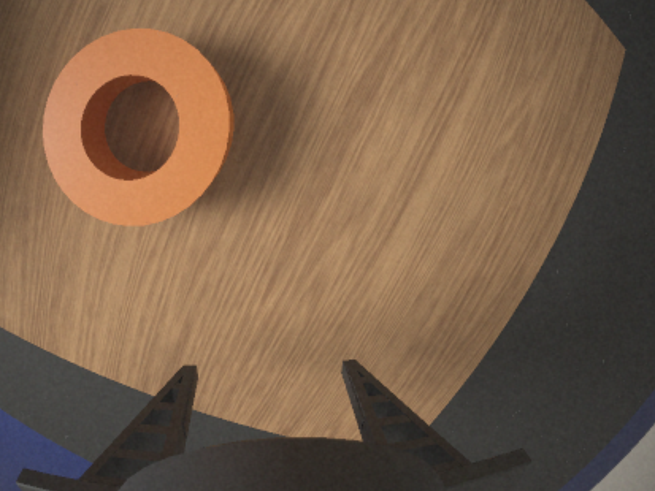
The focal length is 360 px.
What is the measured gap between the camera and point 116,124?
10.5 centimetres

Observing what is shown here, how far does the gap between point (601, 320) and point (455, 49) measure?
18.5 centimetres

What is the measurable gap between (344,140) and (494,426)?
0.19 meters

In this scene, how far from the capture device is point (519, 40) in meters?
0.12

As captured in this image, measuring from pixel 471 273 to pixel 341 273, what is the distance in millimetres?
58

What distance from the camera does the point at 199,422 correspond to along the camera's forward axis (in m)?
0.15

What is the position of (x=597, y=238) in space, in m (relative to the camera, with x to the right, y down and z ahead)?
(0.147, -0.005, 0.161)

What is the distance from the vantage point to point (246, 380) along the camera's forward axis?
14.8 centimetres

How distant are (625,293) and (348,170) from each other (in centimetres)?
20.5

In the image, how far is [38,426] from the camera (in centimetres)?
14.2

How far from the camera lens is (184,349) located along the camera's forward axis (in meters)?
0.14

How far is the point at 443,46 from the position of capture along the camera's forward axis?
0.12 m

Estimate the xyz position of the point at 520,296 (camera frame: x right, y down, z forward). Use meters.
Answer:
(0.095, 0.024, 0.160)

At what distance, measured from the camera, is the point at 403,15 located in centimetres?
11.0

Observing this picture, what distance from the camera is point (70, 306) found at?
12.3 centimetres

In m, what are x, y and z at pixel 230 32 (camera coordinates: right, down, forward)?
(-0.030, -0.071, 0.103)

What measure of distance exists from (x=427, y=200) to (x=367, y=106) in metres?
0.04
